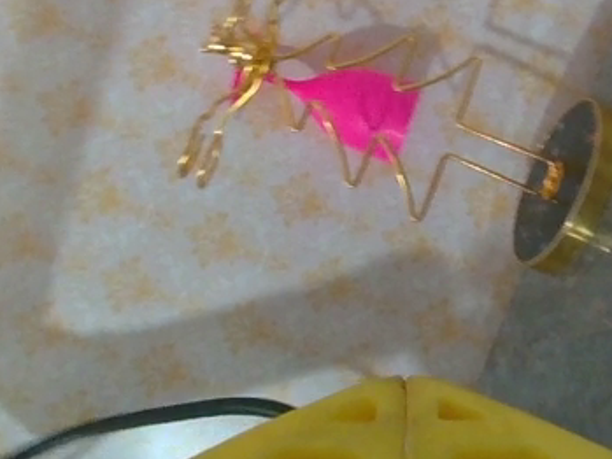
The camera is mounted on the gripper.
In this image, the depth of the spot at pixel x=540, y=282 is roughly 57.2 centimetres.
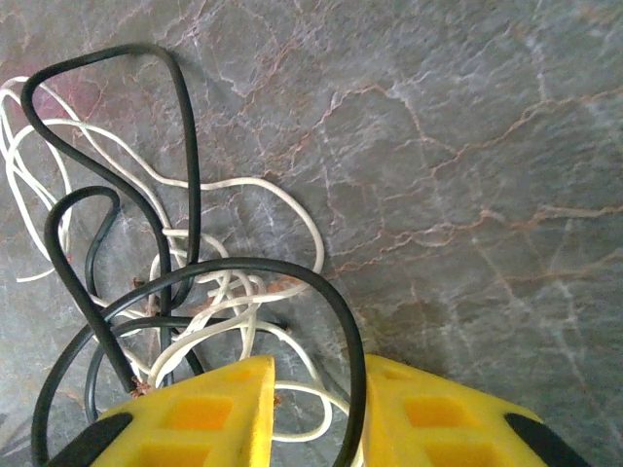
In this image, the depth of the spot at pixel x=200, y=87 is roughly 11.9 centimetres.
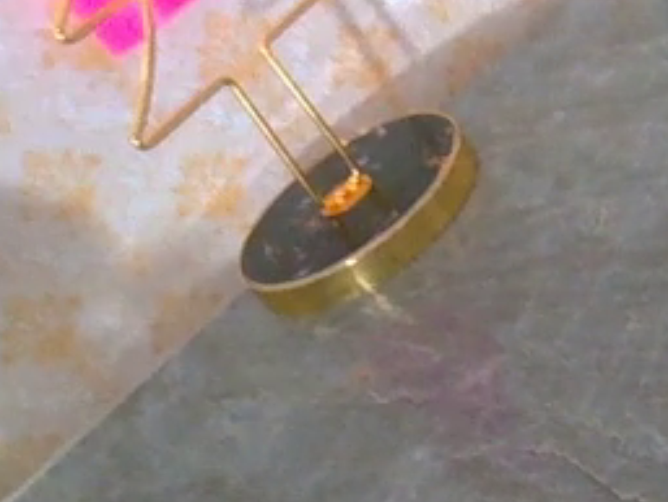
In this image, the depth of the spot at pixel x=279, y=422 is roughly 50.8 centimetres.
